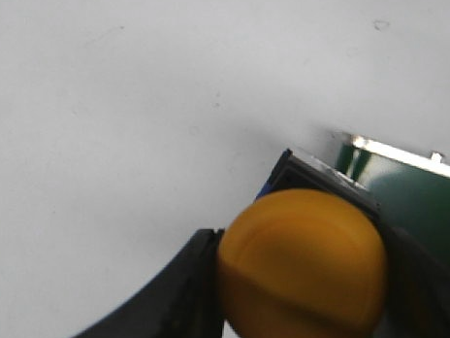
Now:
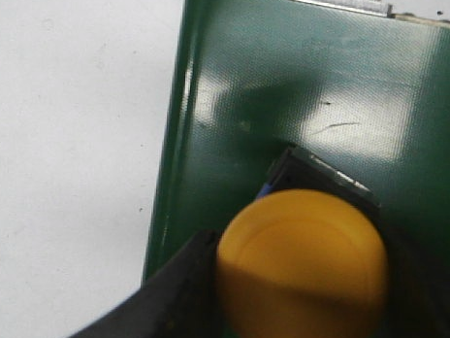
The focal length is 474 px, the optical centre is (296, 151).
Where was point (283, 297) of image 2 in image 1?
moved
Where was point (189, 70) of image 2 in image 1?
hidden
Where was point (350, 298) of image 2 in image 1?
moved
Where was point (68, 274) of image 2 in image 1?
out of view
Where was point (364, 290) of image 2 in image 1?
moved
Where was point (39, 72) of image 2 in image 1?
[176, 166]
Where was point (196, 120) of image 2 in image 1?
hidden
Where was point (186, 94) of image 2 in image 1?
hidden
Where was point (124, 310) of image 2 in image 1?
on the gripper
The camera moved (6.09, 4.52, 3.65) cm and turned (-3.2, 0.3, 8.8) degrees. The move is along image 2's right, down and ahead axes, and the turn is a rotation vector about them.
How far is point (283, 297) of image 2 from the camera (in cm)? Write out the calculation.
Same point in image 1: it moved, so can't triangulate
Estimated depth ≈ 10.6 cm
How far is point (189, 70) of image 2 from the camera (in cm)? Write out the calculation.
Same point in image 1: hidden, so can't triangulate
Estimated depth ≈ 18.5 cm
